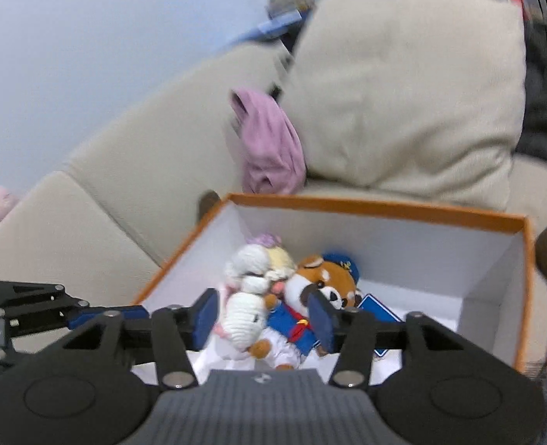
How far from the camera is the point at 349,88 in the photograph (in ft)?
1.382

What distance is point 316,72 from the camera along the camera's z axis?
0.475 metres

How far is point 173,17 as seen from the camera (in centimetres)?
63.8

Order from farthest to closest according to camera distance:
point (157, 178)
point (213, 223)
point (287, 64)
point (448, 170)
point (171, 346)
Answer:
point (287, 64), point (157, 178), point (448, 170), point (213, 223), point (171, 346)

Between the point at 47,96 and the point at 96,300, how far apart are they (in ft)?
1.558

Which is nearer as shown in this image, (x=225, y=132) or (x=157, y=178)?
(x=157, y=178)

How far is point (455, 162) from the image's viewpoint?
32.9cm

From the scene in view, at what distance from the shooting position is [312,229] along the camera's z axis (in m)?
0.284

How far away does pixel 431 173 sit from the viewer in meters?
0.359

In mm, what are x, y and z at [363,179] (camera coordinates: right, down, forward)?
(139, -66, 434)

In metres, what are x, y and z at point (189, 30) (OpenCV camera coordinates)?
(-0.241, -0.566, 0.689)

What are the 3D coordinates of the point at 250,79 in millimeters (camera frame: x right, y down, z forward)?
(-47, -306, 566)

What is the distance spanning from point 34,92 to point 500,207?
0.862m

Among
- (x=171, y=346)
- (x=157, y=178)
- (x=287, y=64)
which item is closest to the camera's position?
(x=171, y=346)

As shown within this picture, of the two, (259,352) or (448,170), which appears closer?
(259,352)

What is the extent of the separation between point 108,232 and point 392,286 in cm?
37.6

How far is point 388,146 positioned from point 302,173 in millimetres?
149

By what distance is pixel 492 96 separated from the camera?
0.283 metres

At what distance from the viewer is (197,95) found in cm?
50.1

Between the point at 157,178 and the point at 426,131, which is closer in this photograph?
the point at 426,131

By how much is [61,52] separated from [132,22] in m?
0.209

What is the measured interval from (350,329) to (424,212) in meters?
0.162

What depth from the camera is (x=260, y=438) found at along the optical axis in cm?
3.9
